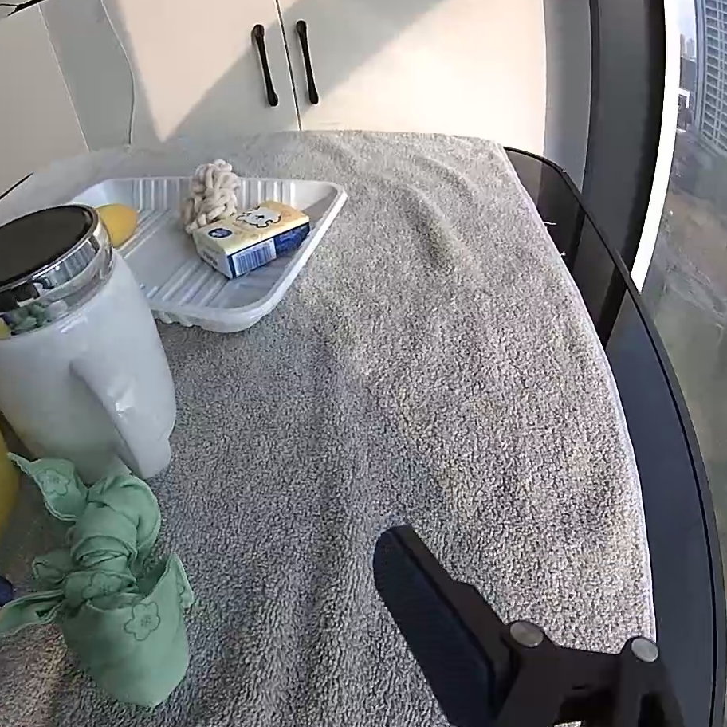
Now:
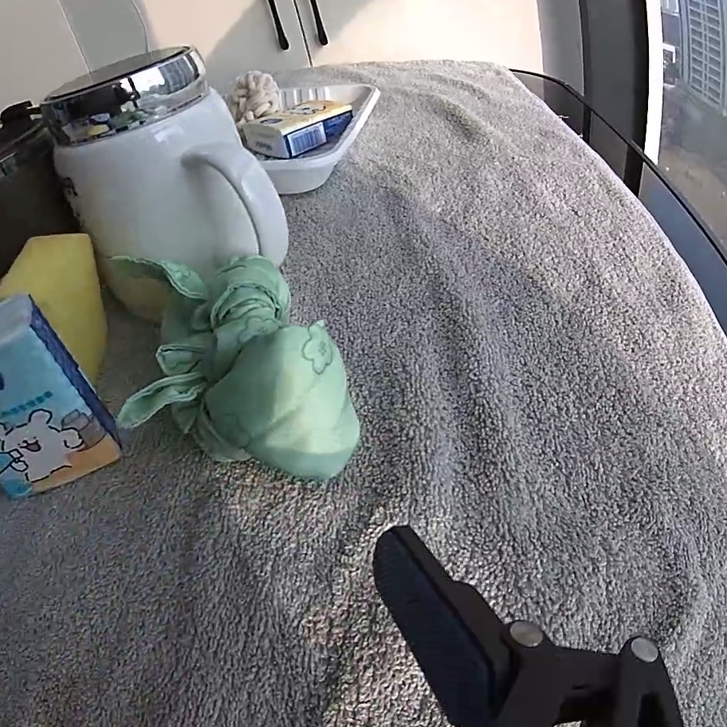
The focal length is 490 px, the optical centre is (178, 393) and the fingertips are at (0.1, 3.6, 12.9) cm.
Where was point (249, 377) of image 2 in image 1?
[83, 633]
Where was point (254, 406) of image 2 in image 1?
[90, 651]
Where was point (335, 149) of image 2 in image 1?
[278, 281]
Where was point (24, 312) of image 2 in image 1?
out of view
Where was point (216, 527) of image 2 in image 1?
[75, 703]
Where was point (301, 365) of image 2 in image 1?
[123, 637]
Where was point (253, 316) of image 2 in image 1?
[99, 569]
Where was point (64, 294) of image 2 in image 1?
out of view
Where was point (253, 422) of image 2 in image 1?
[91, 658]
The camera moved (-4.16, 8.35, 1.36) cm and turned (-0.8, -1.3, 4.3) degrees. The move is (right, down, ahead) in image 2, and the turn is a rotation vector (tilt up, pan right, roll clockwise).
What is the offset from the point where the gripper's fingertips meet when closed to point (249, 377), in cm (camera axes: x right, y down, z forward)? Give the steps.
Same point in image 1: (83, 633)
Lens distortion: too large to triangulate
Estimated depth ≈ 13.4 cm
Right of the camera = (x − centre x) × depth / focal length = (249 − 178) × 13.4 / 490 = 1.9 cm
Down from the camera = (y − centre y) × depth / focal length = (377 − 393) × 13.4 / 490 = -0.4 cm
Offset = (right, down, depth) − fingertips = (1.9, -0.4, 13.4) − (0.1, 3.6, 12.9) = (1.8, -4.0, 0.5) cm
Is that point where the fingertips would close? no
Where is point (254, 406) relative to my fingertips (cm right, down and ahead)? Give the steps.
Same point in image 1: (90, 651)
Lens distortion: too large to triangulate
Estimated depth ≈ 13.4 cm
Right of the camera = (x − centre x) × depth / focal length = (254 − 178) × 13.4 / 490 = 2.1 cm
Down from the camera = (y − centre y) × depth / focal length = (406 − 393) × 13.4 / 490 = 0.4 cm
Offset = (right, down, depth) − fingertips = (2.1, 0.4, 13.4) − (0.1, 3.6, 12.9) = (2.0, -3.2, 0.5) cm
Is that point where the fingertips would close? no
